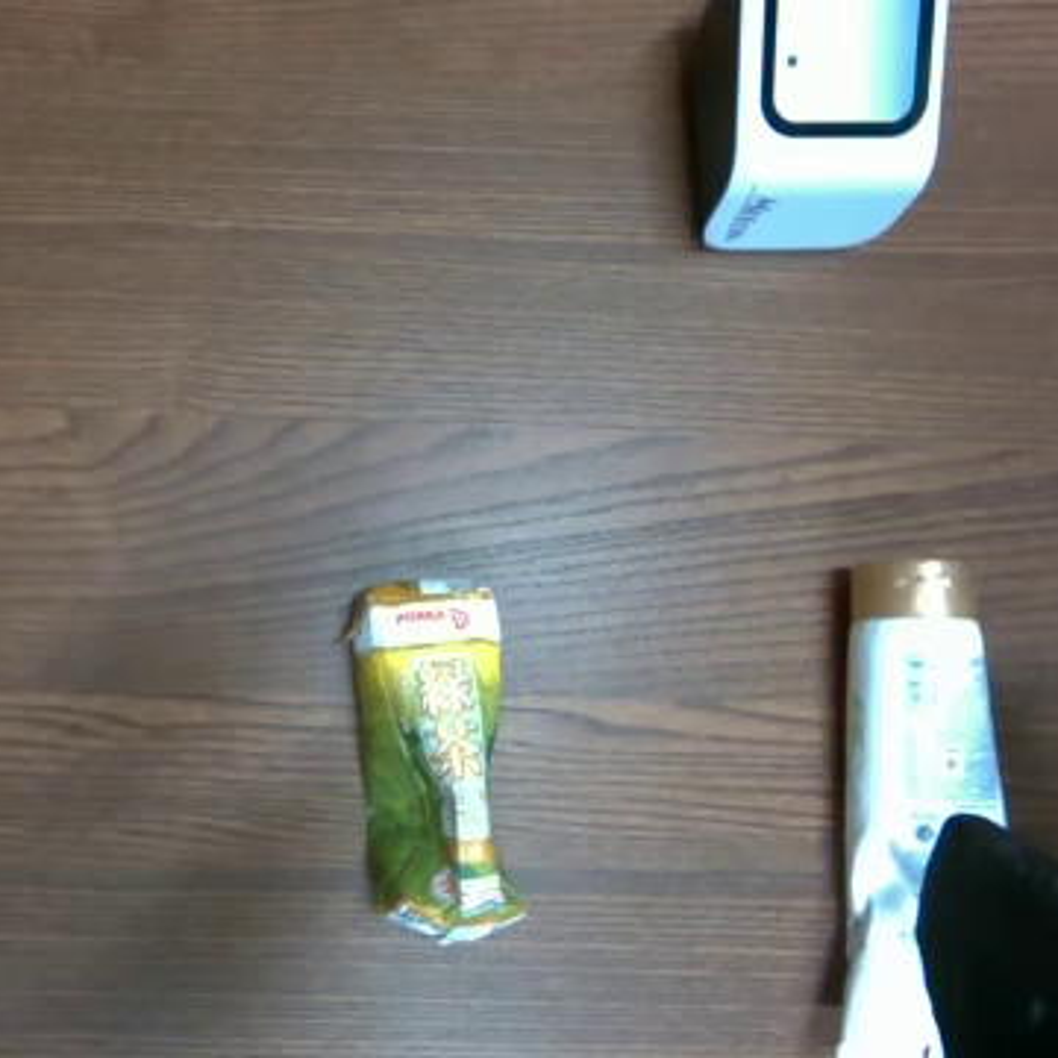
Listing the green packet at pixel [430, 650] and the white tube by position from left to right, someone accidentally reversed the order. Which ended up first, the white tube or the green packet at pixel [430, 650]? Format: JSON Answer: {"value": "the white tube"}
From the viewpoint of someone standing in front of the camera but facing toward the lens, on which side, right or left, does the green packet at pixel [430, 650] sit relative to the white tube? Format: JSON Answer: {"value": "right"}
